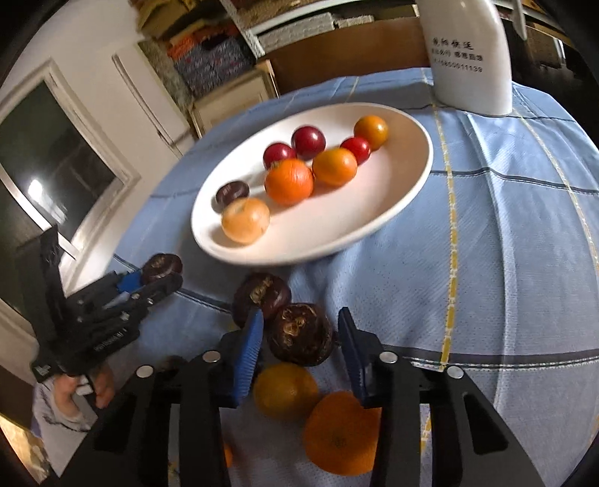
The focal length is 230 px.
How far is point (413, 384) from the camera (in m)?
0.061
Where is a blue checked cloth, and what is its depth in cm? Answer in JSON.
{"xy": [481, 278], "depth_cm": 11.8}
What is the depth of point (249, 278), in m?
0.173
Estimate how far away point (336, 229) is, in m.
0.180
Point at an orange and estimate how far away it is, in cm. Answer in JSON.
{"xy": [290, 180], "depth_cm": 19.0}
